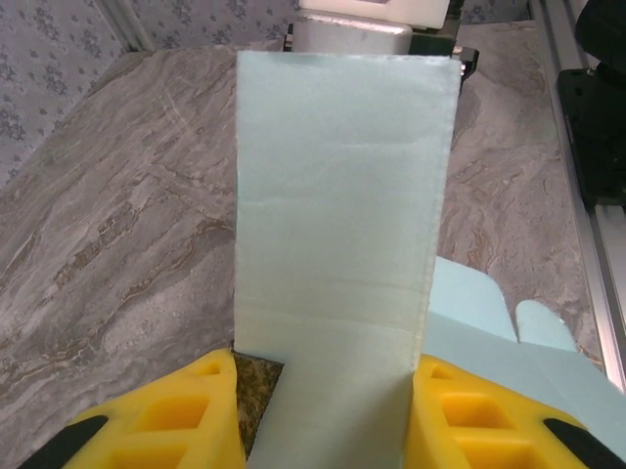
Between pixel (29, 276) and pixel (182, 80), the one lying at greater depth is pixel (182, 80).
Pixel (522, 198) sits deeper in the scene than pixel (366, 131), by 297 millimeters.
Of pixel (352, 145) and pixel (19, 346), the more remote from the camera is pixel (19, 346).
